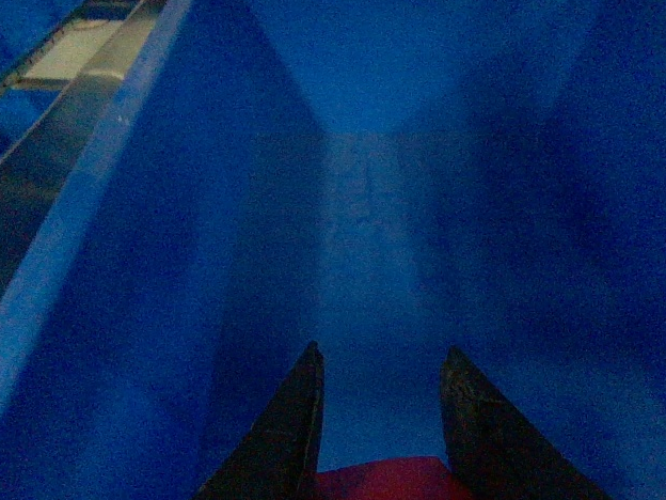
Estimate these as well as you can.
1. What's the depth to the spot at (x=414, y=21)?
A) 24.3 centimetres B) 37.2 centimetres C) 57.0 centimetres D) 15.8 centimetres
B) 37.2 centimetres
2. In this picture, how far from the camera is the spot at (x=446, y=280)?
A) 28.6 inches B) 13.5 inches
B) 13.5 inches
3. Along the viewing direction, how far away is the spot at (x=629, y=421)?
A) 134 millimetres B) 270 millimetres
B) 270 millimetres
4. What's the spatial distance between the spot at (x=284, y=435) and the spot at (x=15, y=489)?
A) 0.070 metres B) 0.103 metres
B) 0.103 metres
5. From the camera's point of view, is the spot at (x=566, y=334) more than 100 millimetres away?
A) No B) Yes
B) Yes
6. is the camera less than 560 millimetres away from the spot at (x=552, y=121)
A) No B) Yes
B) Yes
